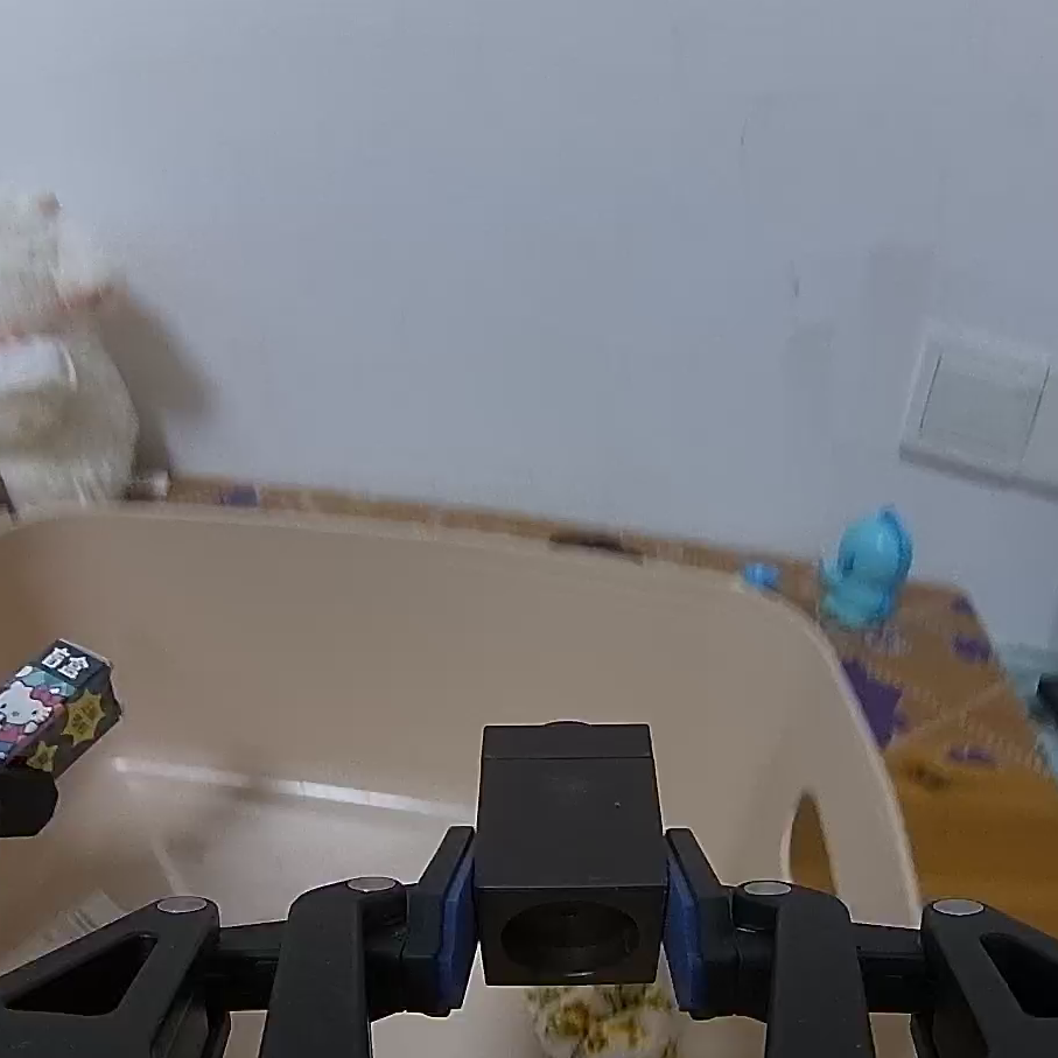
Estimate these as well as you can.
the black cube - width (inches):
1
the black cube depth estimate (inches):
5
the beige bin depth estimate (inches):
13
